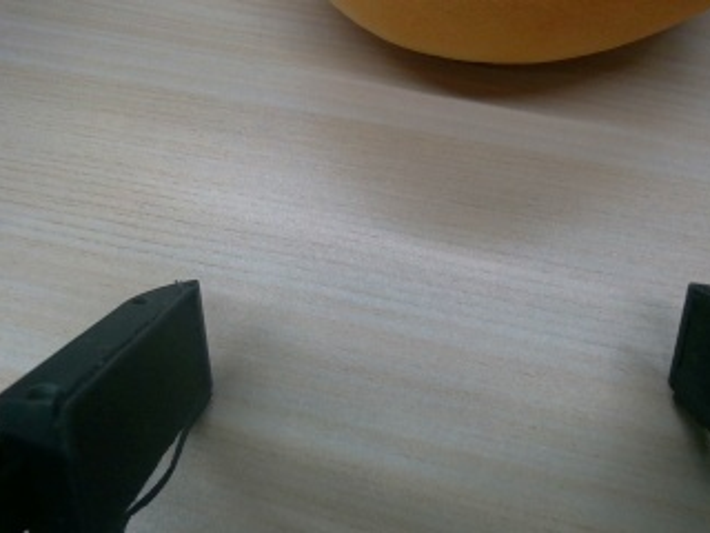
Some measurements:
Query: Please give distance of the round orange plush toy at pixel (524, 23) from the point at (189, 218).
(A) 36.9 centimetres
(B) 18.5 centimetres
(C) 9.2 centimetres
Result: C
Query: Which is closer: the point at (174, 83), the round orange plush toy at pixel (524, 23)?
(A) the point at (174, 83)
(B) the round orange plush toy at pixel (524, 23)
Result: B
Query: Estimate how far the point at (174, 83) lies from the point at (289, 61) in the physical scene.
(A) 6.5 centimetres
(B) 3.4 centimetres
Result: B
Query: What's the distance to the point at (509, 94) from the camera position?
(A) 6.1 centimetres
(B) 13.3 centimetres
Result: B
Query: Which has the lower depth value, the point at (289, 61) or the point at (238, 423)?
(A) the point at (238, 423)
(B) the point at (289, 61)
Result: A
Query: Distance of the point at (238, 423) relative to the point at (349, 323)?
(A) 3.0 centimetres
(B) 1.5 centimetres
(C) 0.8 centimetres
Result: A
